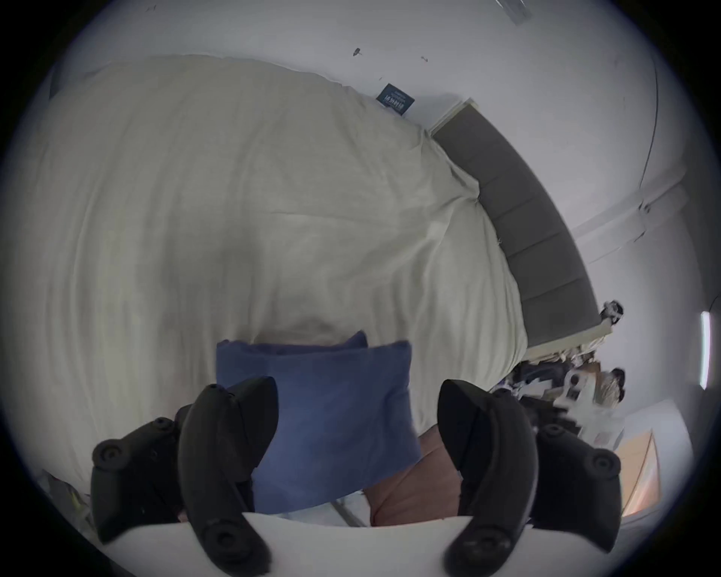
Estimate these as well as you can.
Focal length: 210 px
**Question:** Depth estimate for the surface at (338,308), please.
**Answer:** Its depth is about 0.282 metres.

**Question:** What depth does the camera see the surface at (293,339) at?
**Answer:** The surface at (293,339) sits about 0.236 metres away.

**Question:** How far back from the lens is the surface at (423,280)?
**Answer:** The depth is 0.394 metres.

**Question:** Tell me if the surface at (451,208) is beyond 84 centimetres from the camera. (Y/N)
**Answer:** N

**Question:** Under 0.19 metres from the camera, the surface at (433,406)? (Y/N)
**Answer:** N

